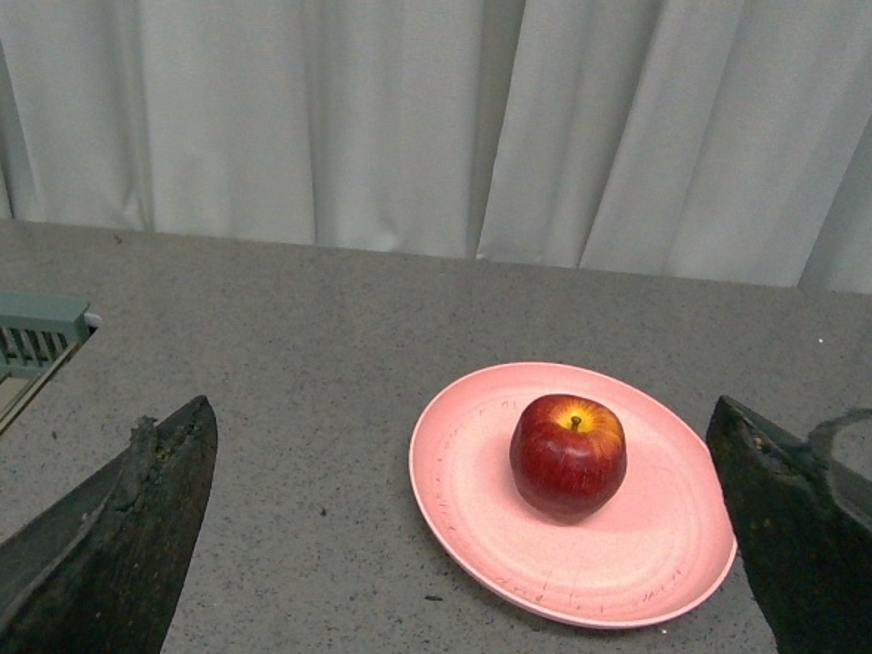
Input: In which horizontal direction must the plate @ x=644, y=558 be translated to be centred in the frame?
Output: left
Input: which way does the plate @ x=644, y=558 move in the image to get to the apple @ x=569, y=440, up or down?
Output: up
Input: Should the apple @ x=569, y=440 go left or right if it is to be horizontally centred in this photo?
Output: left
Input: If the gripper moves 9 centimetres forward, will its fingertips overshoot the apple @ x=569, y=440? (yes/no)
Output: no
